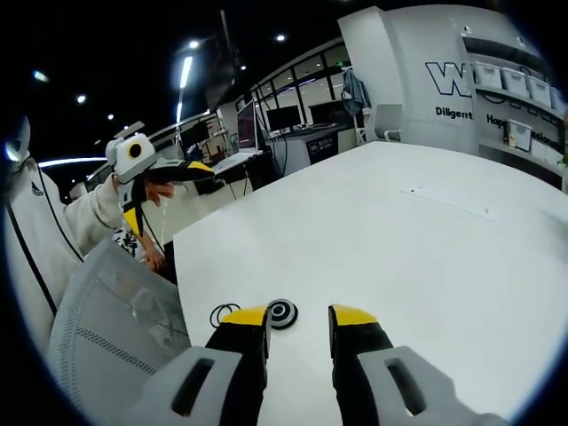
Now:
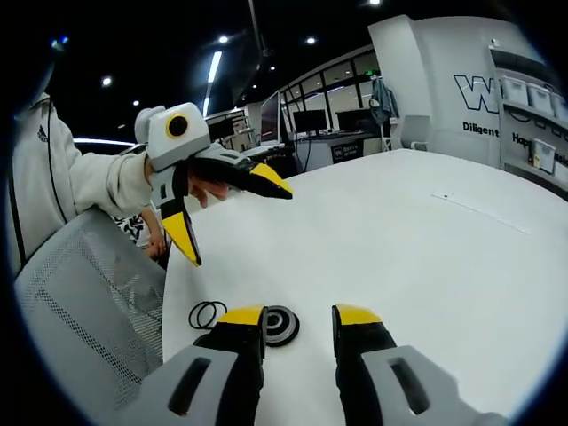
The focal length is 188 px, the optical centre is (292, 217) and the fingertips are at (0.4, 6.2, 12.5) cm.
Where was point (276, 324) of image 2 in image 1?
[280, 312]
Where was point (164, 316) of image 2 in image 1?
[187, 321]
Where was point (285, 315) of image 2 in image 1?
[286, 305]
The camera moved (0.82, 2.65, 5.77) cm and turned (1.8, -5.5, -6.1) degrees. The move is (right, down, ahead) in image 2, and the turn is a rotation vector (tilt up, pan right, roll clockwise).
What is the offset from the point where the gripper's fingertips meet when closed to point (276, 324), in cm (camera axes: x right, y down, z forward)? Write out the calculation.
Same point in image 1: (280, 312)
Lens distortion: noticeable, but triangulation still works here
Corrected for the turn = (280, 312) rotated by (-1.8, 5.5, 6.1) degrees = (288, 318)
Disparity in x = 288 - 276 = 12 px
Pixels from centre = 288 - 292 = -4 px
Depth = (focal length × move right - pixels from centre × move ahead) / disparity = (188 × 0.82 - (-4) × 5.77) / 12 = (154.16 - (-23.08)) / 12 = 177.24 / 12 = 14.8 cm
Right of the camera ≈ -1.4 cm
Down from the camera ≈ 9.5 cm
Offset = (right, down, depth) - fingertips = (-1.4, 9.5, 14.8) - (0.4, 6.2, 12.5) = (-1.8, 3.3, 2.3) cm
Would the fingertips close on that exact spot? no
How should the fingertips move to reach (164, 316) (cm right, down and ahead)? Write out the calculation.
Same point in image 1: (187, 321)
Lens distortion: too large to triangulate
Depth ≈ 18.8 cm
Right of the camera ≈ -17.6 cm
Down from the camera ≈ 13.6 cm
Offset = (right, down, depth) - fingertips = (-17.6, 13.6, 18.8) - (0.4, 6.2, 12.5) = (-18.0, 7.4, 6.3) cm
Would the fingertips close on that exact spot? no
